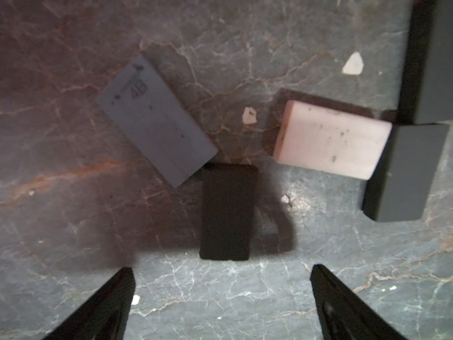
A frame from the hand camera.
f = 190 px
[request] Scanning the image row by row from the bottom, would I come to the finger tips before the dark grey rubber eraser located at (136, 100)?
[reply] Yes.
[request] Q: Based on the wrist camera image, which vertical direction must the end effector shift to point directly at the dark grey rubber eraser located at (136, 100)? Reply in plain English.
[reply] Up in the wrist-cam view.
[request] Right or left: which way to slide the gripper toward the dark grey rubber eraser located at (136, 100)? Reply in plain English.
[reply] Easy: left.
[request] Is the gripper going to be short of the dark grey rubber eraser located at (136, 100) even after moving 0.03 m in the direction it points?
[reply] no
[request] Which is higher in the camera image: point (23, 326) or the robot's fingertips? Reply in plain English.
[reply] In the camera image, the robot's fingertips appear higher than point (23, 326).
